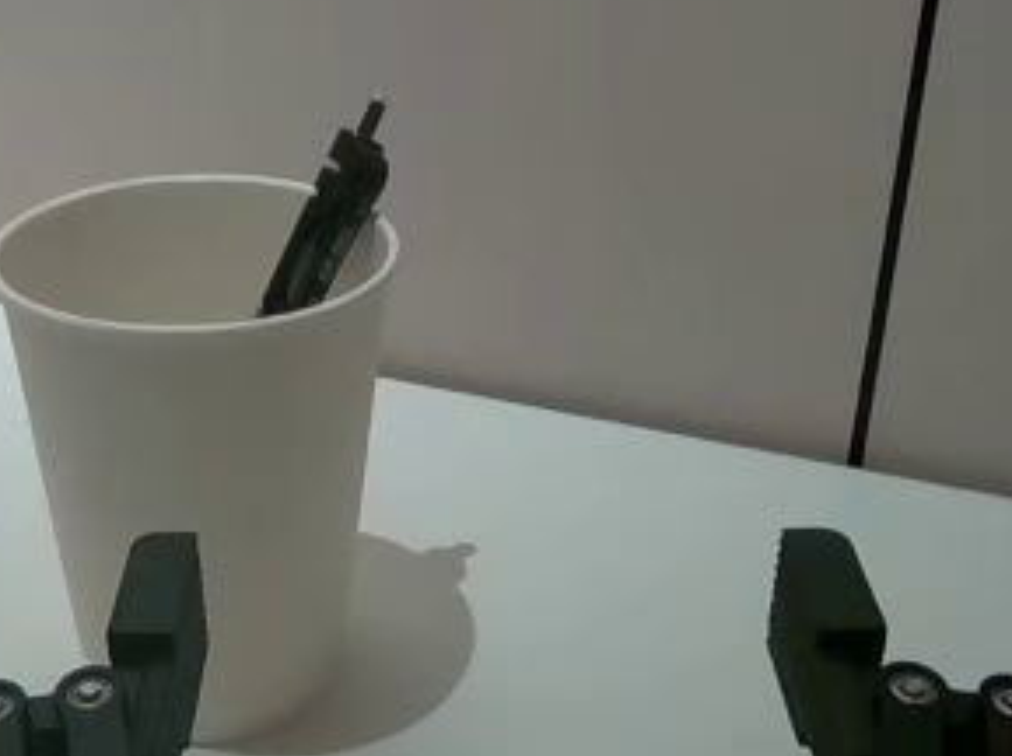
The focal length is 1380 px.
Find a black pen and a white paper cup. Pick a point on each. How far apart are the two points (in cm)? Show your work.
Black pen: pixel (351, 176), depth ~ 31.2 cm
White paper cup: pixel (204, 418), depth ~ 27.0 cm
Difference across the image ~ 5.7 cm
Depth difference = 31.2 - 27.0 = 4.2 cm
Distance = sqrt(difference across the image**2 + depth difference**2) = sqrt(5.7**2 + 4.2**2) = 7.1 cm
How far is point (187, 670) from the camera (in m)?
0.16
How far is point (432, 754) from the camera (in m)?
0.32
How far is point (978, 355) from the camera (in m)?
0.41
